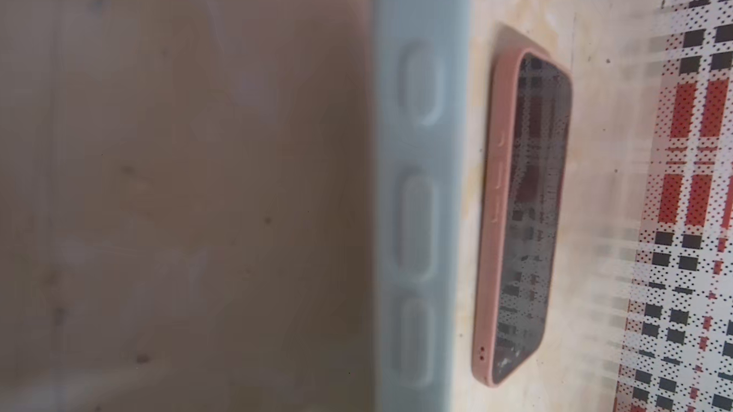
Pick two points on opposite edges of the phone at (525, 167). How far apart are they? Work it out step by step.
Real size ≈ 14.7 cm
Opposite edges: (508, 375), (535, 49)
Size in pixels = √((535 - 508)² + (375 - 49)²) = 327 px
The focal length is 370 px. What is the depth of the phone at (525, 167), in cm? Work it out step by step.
Depth = focal length × real size / size in pixels = 370 × 14.7 / 327 = 16.6 cm
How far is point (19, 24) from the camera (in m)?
0.054
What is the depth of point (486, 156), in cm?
16.3
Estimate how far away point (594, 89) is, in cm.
26.8
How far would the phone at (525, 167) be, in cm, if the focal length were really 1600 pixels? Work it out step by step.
Depth = focal length × real size / size in pixels = 1600 × 14.7 / 327 = 71.9 cm
